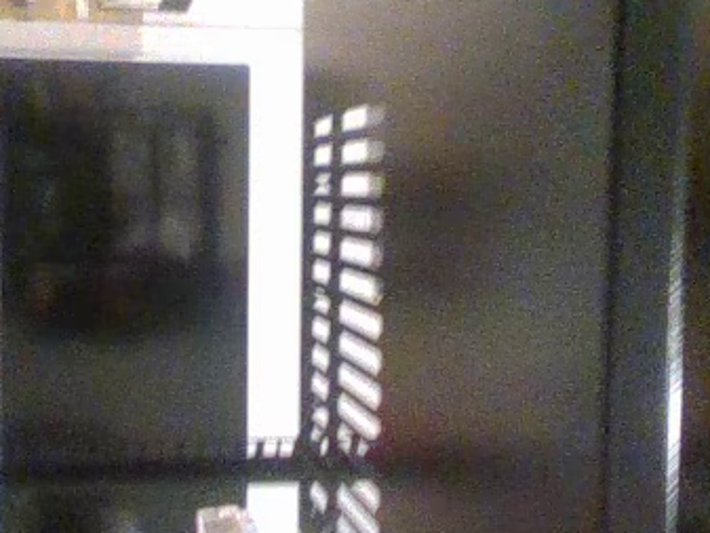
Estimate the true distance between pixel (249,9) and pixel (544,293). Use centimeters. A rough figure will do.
210
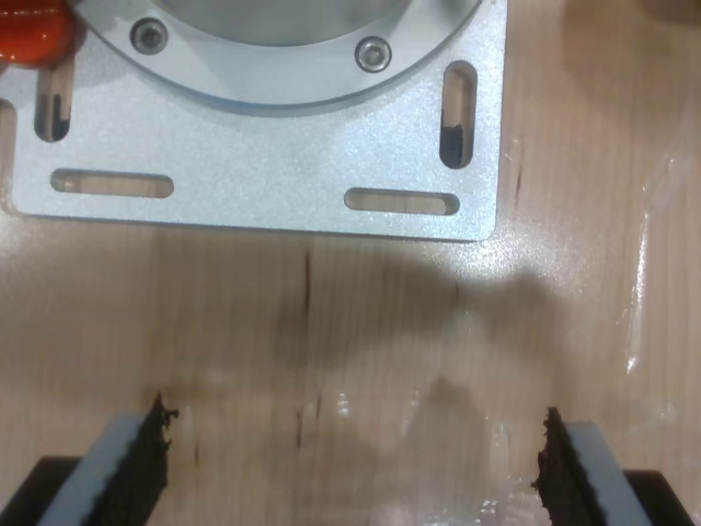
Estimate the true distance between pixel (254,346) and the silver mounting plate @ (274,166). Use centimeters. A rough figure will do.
5
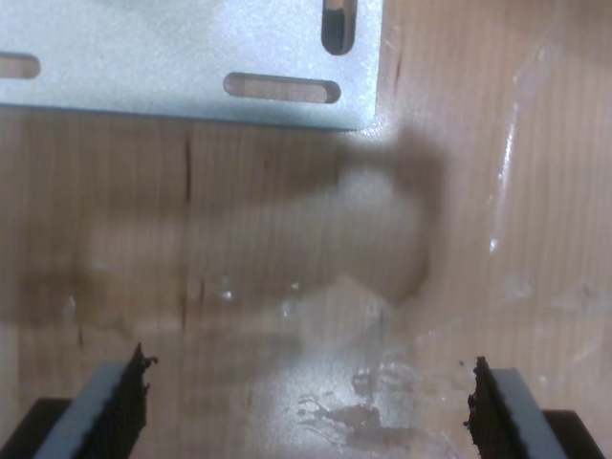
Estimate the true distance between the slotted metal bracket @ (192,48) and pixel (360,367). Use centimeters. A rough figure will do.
10
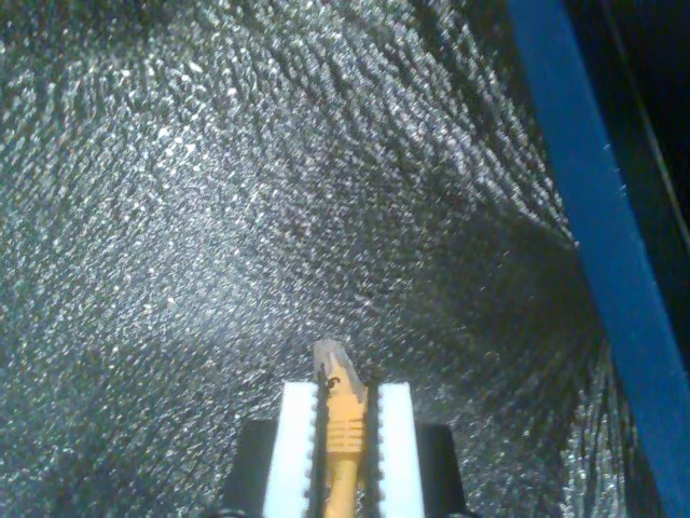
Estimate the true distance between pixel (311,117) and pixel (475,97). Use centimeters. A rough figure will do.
11
